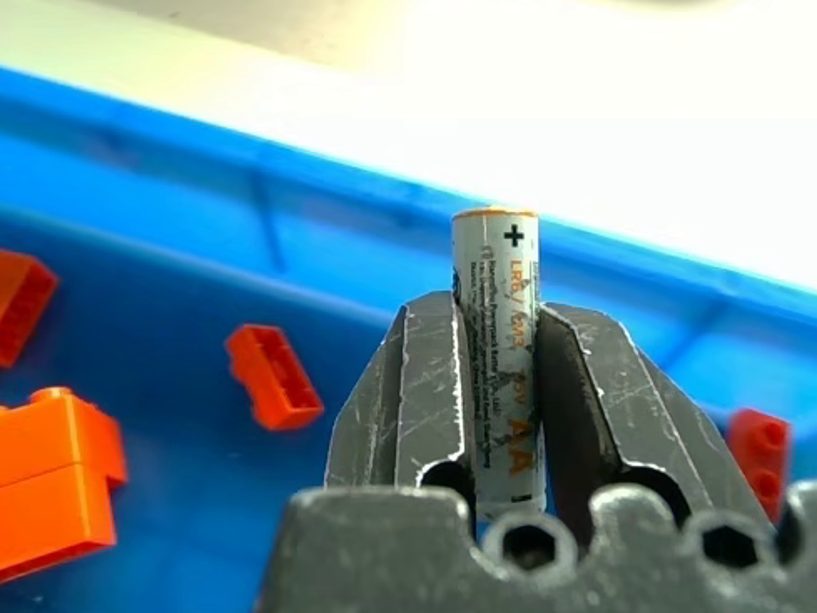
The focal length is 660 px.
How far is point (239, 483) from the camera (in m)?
0.180
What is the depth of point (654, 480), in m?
0.061
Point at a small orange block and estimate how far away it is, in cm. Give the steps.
Pixel: (266, 368)
Edge pixels: (244, 326), (297, 427)
Apparent size = √((297 - 244)² + (427 - 326)²) = 114 px
Physical size ≈ 3.1 cm
Distance = focal length × physical size / apparent size = 660 × 3.1 / 114 = 17.9 cm
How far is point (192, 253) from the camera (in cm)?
20.2
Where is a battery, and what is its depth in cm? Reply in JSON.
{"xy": [497, 239], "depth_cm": 9.2}
